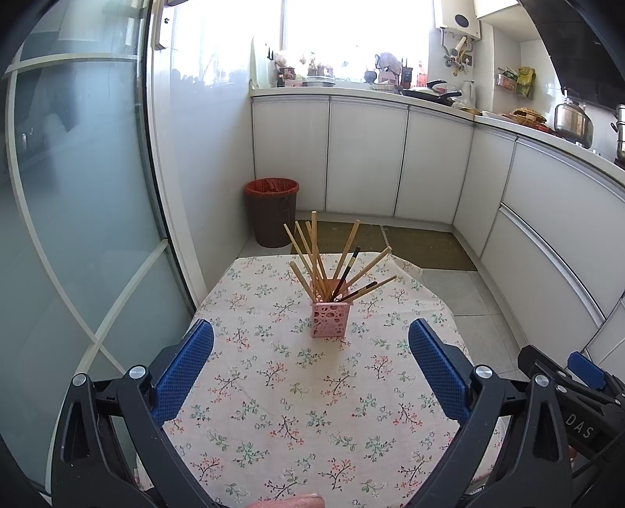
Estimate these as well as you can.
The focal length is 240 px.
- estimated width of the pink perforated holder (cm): 7
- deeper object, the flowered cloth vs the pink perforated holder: pink perforated holder
